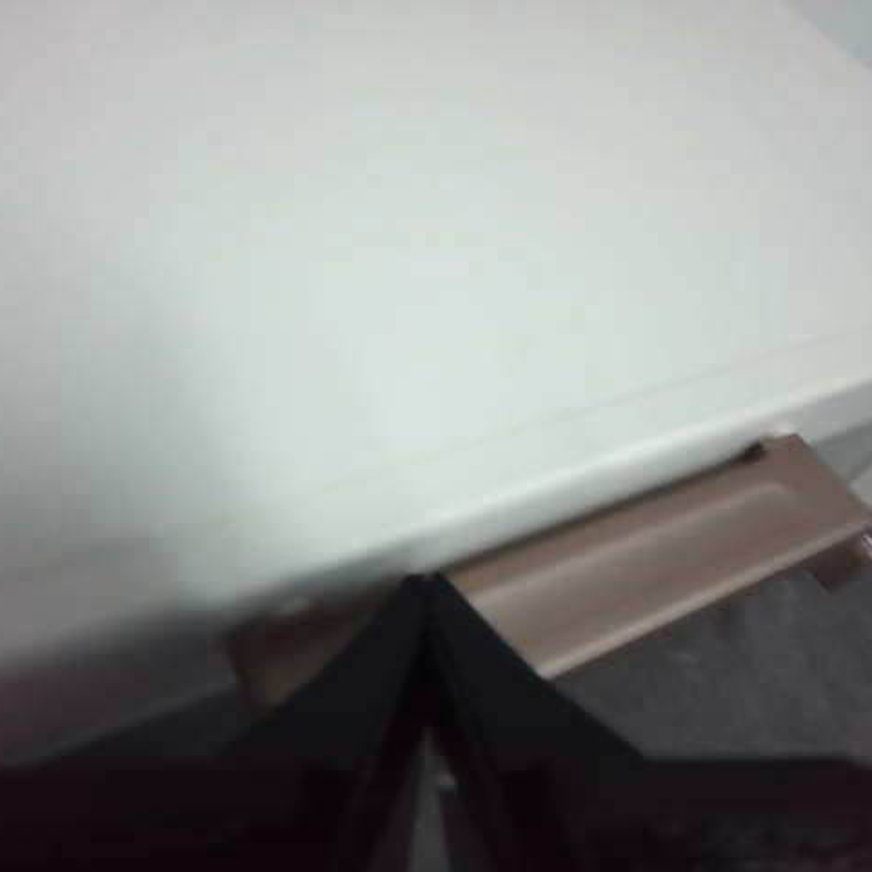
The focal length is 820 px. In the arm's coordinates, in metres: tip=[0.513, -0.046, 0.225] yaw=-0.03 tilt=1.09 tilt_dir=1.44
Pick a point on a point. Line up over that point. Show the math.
Point: pixel (418, 591)
Going straight down, the gripper lands at: (425, 649)
Offset right in the image ≈ -0.003 m
Offset up in the image ≈ 0.004 m
Image right, in the arm's axes = (cos(yaw), sin(yaw)) = (cos(-0.03), sin(-0.03)) = (1.000, -0.030)
Image up, in the arm's axes = (-sin(yaw), cos(yaw)) = (0.030, 1.000)
Move = offset right · image right + offset up · image up = -0.003 · (1.000, -0.030) + 0.004 · (0.030, 1.000) = (-0.003, 0.004) m
New position = tip + move = (0.513, -0.046) + (-0.003, 0.004) = (0.510, -0.042) m
Distance to move = √((-0.003)² + 0.004²) = 0.005 m
Already lined up (within 0.02 m)? 0.005 < 0.02, so yes
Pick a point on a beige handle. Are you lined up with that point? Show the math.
Beige handle: pixel (667, 554)
Going straight down, the gripper lands at: (425, 649)
Offset right in the image ≈ 0.051 m
Offset up in the image ≈ 0.031 m
Image right, in the arm's axes = (cos(yaw), sin(yaw)) = (cos(-0.03), sin(-0.03)) = (1.000, -0.030)
Image up, in the arm's axes = (-sin(yaw), cos(yaw)) = (0.030, 1.000)
Move = offset right · image right + offset up · image up = 0.051 · (1.000, -0.030) + 0.031 · (0.030, 1.000) = (0.052, 0.029) m
New position = tip + move = (0.513, -0.046) + (0.052, 0.029) = (0.565, -0.017) m
Distance to move = √(0.052² + 0.029²) = 0.060 m
Lined up (within 0.02 m)? 0.060 ≥ 0.02, so no
